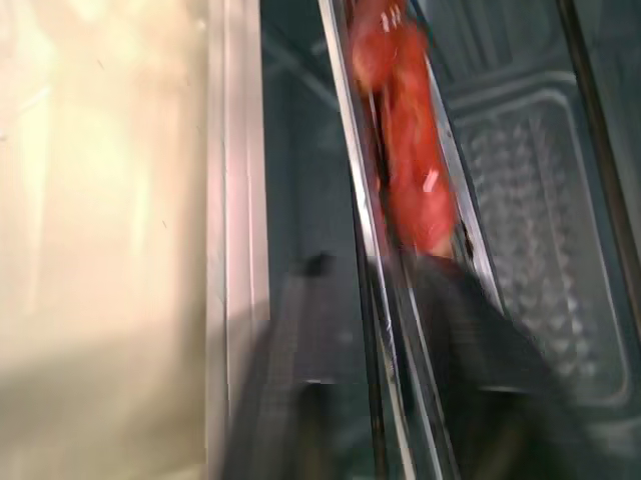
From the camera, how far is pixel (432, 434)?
Around 7.7 cm.
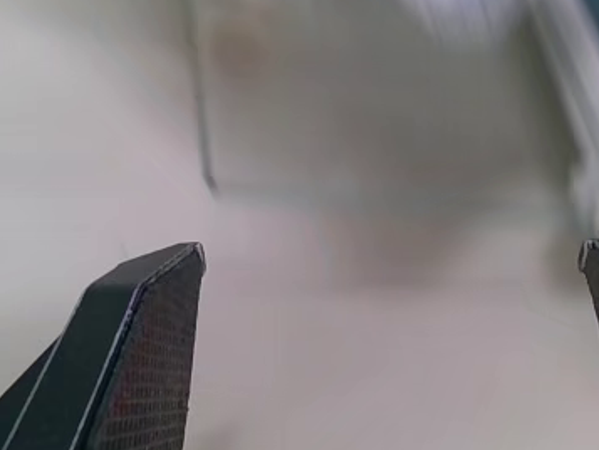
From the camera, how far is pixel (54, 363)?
Around 6.6 cm.
